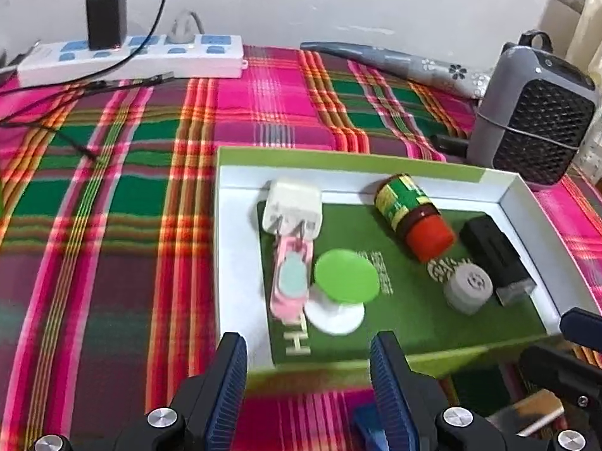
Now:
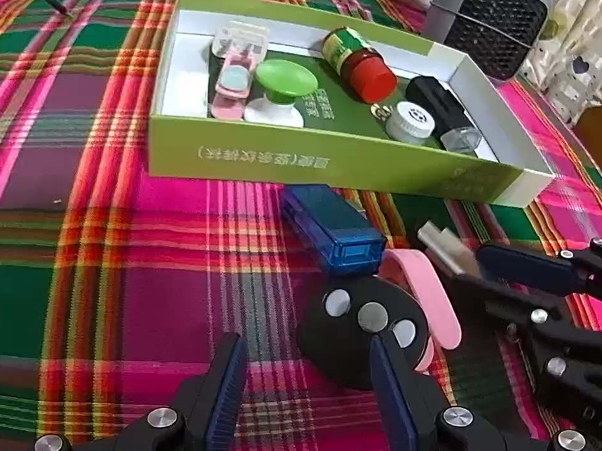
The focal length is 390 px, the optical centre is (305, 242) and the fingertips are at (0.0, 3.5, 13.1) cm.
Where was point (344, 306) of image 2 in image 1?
out of view
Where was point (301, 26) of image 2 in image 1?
[351, 172]
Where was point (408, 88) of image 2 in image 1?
[463, 232]
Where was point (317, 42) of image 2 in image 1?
[368, 186]
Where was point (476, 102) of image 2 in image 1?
[529, 231]
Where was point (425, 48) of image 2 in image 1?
[476, 176]
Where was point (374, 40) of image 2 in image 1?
[426, 175]
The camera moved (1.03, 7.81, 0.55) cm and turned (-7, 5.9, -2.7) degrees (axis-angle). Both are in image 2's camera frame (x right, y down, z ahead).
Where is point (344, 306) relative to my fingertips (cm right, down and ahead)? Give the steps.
In image 1: out of view, so can't triangulate
Estimated depth ≈ 13.8 cm
Right of the camera = (x − centre x) × depth ÷ focal length = (344 − 305) × 13.8 ÷ 390 = 1.4 cm
Down from the camera = (y − centre y) × depth ÷ focal length = (306 − 242) × 13.8 ÷ 390 = 2.3 cm
From the fingertips = (right, down, depth) − fingertips = (1.4, 2.3, 13.8) − (0.0, 3.5, 13.1) = (1.4, -1.2, 0.7) cm
Would the fingertips close on that exact spot? maybe
